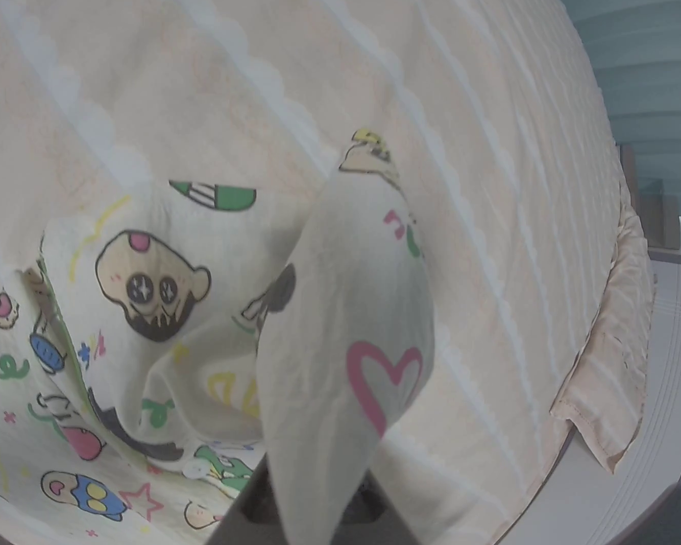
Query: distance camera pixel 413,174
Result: Approximately 16.2cm.
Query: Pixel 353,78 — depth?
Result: Approximately 13.4cm.
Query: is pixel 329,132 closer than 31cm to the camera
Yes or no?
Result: Yes.
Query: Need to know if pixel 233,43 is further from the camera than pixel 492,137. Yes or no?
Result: No.
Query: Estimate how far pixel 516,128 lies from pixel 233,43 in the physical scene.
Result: Approximately 26.0cm.
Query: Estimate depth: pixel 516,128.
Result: Approximately 22.2cm.
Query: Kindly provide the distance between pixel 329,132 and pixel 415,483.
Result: Approximately 30.6cm.
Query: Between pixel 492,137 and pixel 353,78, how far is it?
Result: Approximately 14.1cm.
